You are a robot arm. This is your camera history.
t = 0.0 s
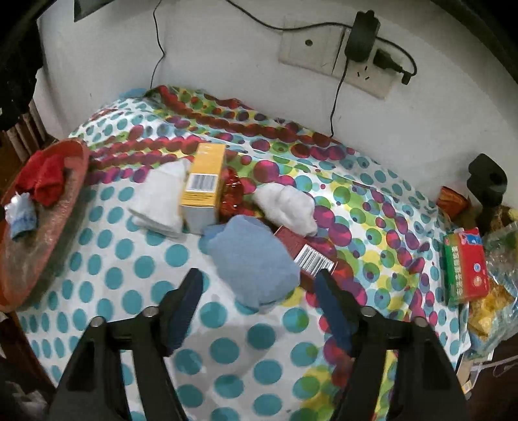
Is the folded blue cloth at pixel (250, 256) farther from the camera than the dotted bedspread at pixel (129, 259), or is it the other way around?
The dotted bedspread, by depth.

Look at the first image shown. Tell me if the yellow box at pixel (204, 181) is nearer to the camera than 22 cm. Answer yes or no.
Yes

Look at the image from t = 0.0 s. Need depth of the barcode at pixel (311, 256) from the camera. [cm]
Maybe 16.7 cm.

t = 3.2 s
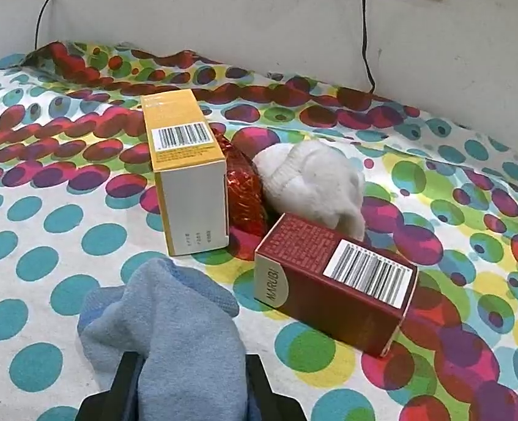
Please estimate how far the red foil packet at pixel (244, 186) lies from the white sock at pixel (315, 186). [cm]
That's roughly 3.7 cm.

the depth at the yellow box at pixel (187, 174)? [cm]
The depth is 15.1 cm.

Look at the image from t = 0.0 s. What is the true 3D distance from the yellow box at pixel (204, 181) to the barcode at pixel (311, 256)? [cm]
They're about 11.4 cm apart.

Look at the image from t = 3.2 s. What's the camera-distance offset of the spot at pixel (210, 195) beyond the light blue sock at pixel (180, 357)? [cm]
Around 6.7 cm, I think.

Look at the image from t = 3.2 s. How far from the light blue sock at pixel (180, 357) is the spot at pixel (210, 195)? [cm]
Roughly 8.1 cm.

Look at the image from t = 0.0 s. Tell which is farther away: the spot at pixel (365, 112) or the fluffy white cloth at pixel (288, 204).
It would be the spot at pixel (365, 112).

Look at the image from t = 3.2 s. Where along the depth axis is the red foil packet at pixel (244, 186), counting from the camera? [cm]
The camera is 18.4 cm from the red foil packet at pixel (244, 186).

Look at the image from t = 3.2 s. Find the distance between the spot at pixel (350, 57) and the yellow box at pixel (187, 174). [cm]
The distance is about 23.7 cm.

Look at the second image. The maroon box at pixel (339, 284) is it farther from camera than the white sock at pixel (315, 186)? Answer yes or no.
No

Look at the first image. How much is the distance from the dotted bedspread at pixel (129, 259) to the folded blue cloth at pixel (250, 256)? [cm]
Approximately 13.1 cm.

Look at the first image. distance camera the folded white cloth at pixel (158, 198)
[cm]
Around 16.9 cm.

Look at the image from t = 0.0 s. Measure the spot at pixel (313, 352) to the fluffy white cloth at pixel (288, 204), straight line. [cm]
About 14.0 cm, straight-line.

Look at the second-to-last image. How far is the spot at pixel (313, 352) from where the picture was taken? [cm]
I'd estimate 14.7 cm.

